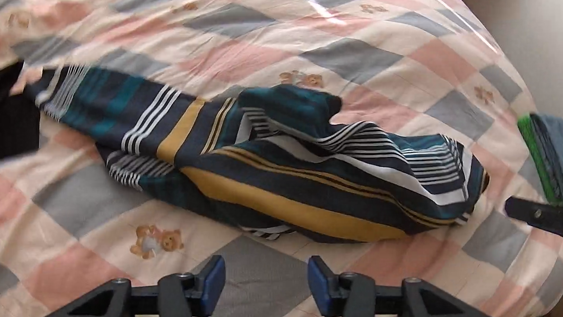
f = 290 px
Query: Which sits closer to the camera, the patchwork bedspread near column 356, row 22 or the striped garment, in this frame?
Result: the striped garment
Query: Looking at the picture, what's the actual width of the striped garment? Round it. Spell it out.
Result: eighteen centimetres
